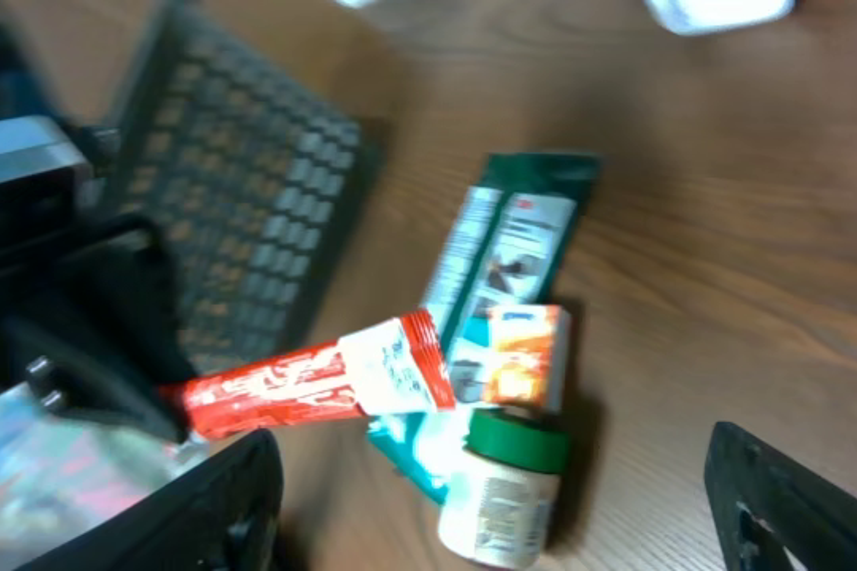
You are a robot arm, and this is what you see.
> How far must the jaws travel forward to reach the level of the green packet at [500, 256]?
33.2 centimeters
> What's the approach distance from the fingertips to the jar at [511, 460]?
16.3 centimeters
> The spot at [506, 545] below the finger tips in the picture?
Yes
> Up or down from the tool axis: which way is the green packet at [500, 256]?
Down
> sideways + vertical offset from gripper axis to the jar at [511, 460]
Right: 1.5 centimeters / down: 15.2 centimeters
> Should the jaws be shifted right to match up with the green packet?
Yes
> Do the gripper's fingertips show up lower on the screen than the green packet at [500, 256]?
Yes
